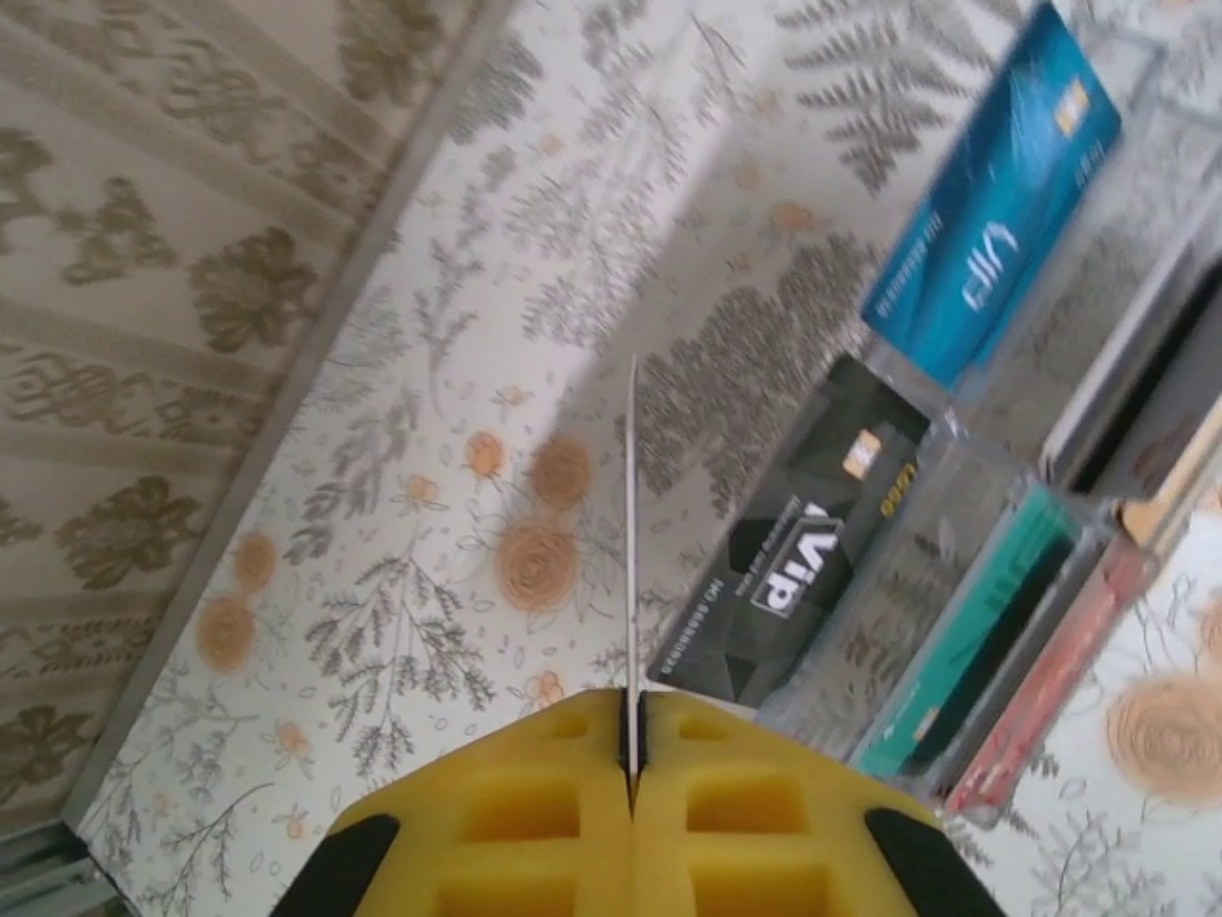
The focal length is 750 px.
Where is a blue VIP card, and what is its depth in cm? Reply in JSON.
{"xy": [1041, 132], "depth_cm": 18.3}
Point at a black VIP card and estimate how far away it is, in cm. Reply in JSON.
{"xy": [837, 478], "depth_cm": 18.8}
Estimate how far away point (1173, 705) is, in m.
0.241
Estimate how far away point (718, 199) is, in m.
0.312
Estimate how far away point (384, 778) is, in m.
0.341
